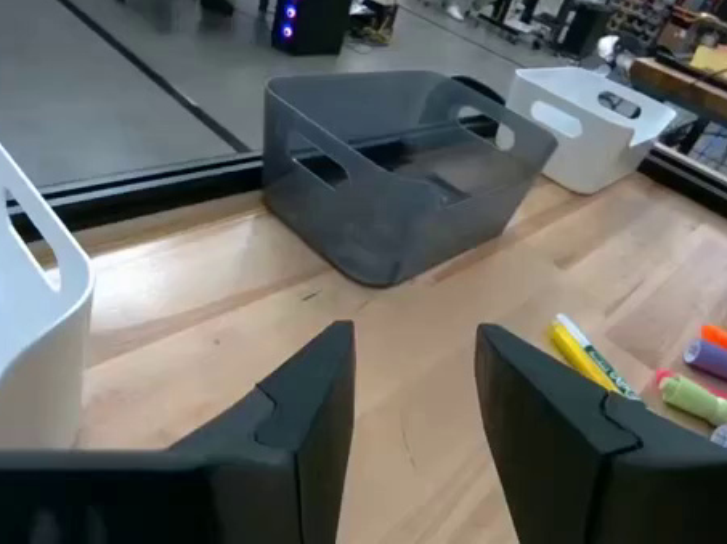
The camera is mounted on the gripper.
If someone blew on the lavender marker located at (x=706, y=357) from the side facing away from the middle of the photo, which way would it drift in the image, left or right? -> Left
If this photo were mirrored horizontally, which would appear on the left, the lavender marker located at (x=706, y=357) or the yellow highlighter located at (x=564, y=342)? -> The lavender marker
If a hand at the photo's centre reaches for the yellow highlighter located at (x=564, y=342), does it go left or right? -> Right
